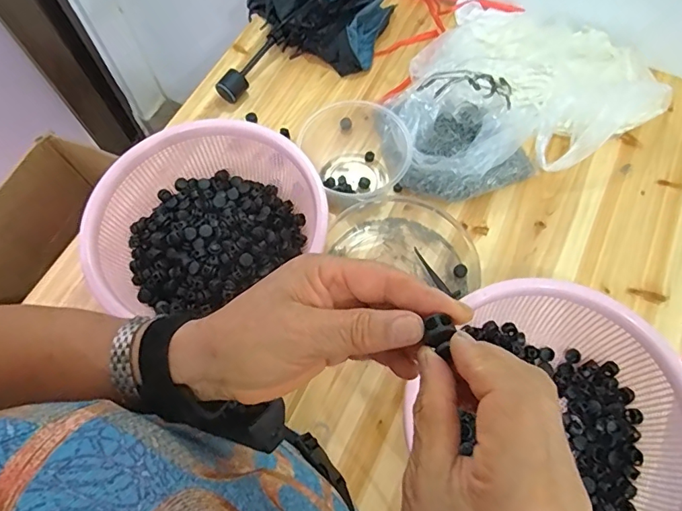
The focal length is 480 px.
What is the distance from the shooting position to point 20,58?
3.865 feet

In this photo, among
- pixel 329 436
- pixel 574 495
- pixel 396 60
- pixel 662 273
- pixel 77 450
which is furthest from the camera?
pixel 396 60

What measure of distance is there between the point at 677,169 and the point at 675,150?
0.111 ft

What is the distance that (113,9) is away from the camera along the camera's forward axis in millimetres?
1292

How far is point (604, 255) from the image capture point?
633 mm

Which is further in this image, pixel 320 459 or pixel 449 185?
pixel 449 185

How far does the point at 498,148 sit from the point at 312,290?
18.10 inches

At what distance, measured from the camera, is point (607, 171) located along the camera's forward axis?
67.7 cm

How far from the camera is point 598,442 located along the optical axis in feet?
1.705

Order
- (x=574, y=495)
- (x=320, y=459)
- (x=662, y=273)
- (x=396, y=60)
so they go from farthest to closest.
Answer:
(x=396, y=60) > (x=662, y=273) > (x=320, y=459) > (x=574, y=495)

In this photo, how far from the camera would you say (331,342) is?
9.24 inches

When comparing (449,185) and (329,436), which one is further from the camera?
(449,185)

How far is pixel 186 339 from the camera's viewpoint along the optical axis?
0.252m

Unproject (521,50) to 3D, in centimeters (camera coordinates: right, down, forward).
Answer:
(26.8, -30.5, 71.0)

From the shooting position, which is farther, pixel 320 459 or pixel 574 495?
pixel 320 459

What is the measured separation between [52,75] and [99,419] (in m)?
1.840

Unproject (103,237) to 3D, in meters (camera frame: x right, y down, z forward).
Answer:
(-0.325, -0.025, 0.657)

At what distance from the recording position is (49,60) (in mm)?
1634

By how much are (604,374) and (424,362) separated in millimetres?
414

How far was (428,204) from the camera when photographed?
652 mm

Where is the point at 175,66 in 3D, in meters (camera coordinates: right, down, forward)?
(-0.536, -0.614, 1.555)

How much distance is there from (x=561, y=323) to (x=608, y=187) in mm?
230

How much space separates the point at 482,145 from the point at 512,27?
24.9 cm
